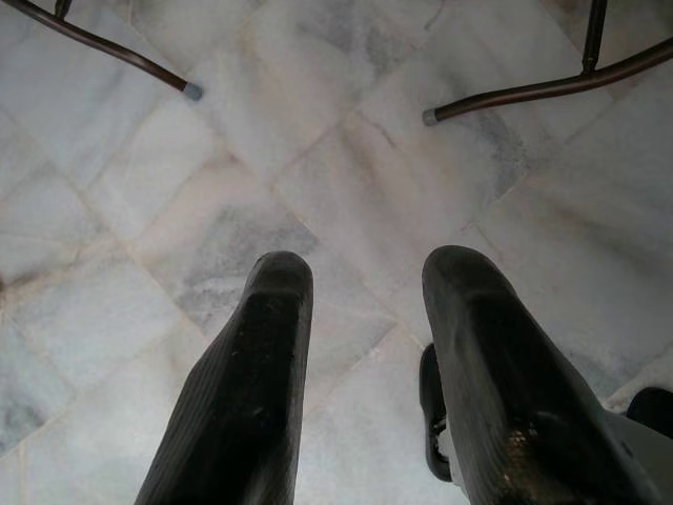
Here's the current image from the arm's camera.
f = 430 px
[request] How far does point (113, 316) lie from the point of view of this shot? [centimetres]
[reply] 71
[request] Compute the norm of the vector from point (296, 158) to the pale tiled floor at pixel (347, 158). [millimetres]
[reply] 85
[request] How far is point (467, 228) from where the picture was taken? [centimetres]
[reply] 66
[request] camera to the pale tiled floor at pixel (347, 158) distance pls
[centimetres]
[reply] 69
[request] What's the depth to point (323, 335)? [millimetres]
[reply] 663
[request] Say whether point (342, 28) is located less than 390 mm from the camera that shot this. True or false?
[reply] False.
